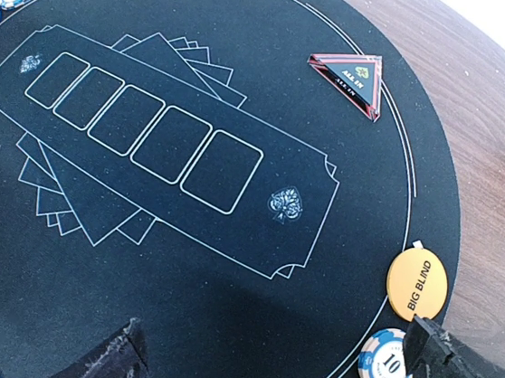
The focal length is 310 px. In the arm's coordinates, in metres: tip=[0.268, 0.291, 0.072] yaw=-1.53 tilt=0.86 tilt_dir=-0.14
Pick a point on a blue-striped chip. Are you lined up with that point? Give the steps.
Blue-striped chip: at (381, 361)
Where the gripper would land, going straight down: (255, 331)
Error right in the image ≈ 0.070 m
Error up in the image ≈ -0.023 m
Image right, in the arm's axes = (cos(yaw), sin(yaw)) = (cos(-1.53), sin(-1.53)) = (0.041, -0.999)
Image up, in the arm's axes = (-sin(yaw), cos(yaw)) = (0.999, 0.041)
Move = error right · image right + error up · image up = 0.070 · (0.041, -0.999) + (-0.023) · (0.999, 0.041) = (-0.020, -0.071) m
Target = tip + move = (0.268, 0.291) + (-0.020, -0.071) = (0.248, 0.220) m
Length of the move = √((-0.020)² + (-0.071)²) = 0.074 m
Lined up (within 0.02 m)? 0.074 ≥ 0.02, so no
